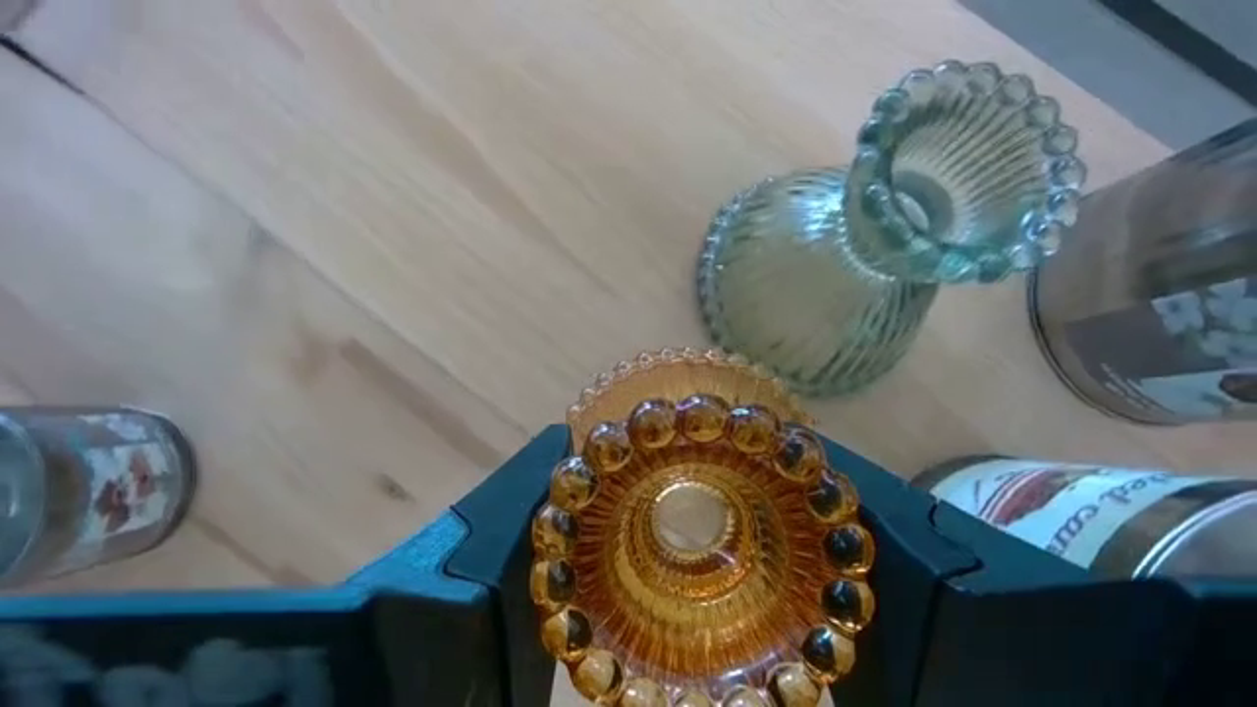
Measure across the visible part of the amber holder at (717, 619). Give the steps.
True size ≈ 3.7 cm
Edge pixels: (533, 528), (861, 528)
Size in the image = 861 − 533 = 328 px
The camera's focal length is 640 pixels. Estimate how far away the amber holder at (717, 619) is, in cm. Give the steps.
Distance = focal length × true size ÷ size in the image = 640 × 3.7 ÷ 328 = 7.2 cm
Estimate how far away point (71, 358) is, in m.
0.32
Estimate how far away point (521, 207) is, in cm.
19.1
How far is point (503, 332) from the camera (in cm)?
18.7
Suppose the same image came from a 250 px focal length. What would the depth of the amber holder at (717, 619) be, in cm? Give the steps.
Distance = focal length × true size ÷ size in the image = 250 × 3.7 ÷ 328 = 2.8 cm
